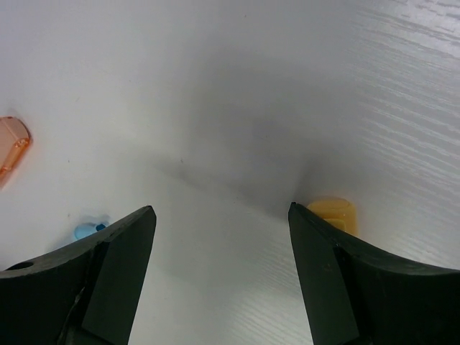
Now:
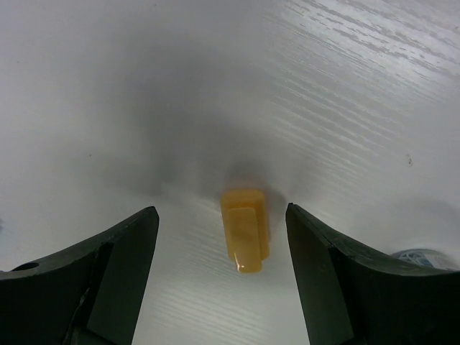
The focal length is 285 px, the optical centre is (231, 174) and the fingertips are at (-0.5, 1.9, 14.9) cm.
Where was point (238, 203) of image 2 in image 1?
[325, 213]
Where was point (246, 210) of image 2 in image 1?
[335, 222]
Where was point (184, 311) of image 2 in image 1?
[262, 327]
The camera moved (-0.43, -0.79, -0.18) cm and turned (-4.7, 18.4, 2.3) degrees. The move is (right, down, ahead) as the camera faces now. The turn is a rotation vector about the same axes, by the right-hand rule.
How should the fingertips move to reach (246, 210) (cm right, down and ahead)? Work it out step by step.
Same point in image 1: (335, 222)
Lens distortion: small
With the camera's turn undone = (335, 222) rotated by (4.7, -18.4, -2.3) degrees = (240, 194)
Shift in y = 194 - 210 = -16 px
Pixels from centre = 194 - 174 = 20 px
Depth = (focal length × move down - pixels from centre × move ahead) / shift = (285 × (-0.79) - 20 × (-0.18)) / (-16) = (-225.15 - (-3.6)) / (-16) = -221.55 / (-16) = 13.8 cm
Right of the camera = (x - centre x) × depth / focal length = (246 - 231) × 13.8 / 285 = 0.7 cm
Down from the camera = (y - centre y) × depth / focal length = (210 - 174) × 13.8 / 285 = 1.7 cm
Offset = (right, down, depth) - fingertips = (0.7, 1.7, 13.8) - (-0.5, 1.9, 14.9) = (1.2, -0.2, -1.1) cm
Between the fingers? yes
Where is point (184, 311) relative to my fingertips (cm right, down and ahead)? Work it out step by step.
Same point in image 1: (262, 327)
Lens distortion: small
With the camera's turn undone = (262, 327) rotated by (4.7, -18.4, -2.3) degrees = (176, 300)
Shift in y = 300 - 311 = -11 px
Pixels from centre = 300 - 174 = 126 px
Depth = (focal length × move down - pixels from centre × move ahead) / shift = (285 × (-0.79) - 126 × (-0.18)) / (-11) = (-225.15 - (-22.68)) / (-11) = -202.47 / (-11) = 18.4 cm
Right of the camera = (x - centre x) × depth / focal length = (184 - 231) × 18.4 / 285 = -3.0 cm
Down from the camera = (y - centre y) × depth / focal length = (311 - 174) × 18.4 / 285 = 8.8 cm
Offset = (right, down, depth) - fingertips = (-3.0, 8.8, 18.4) - (-0.5, 1.9, 14.9) = (-2.5, 6.9, 3.5) cm
Between the fingers? no
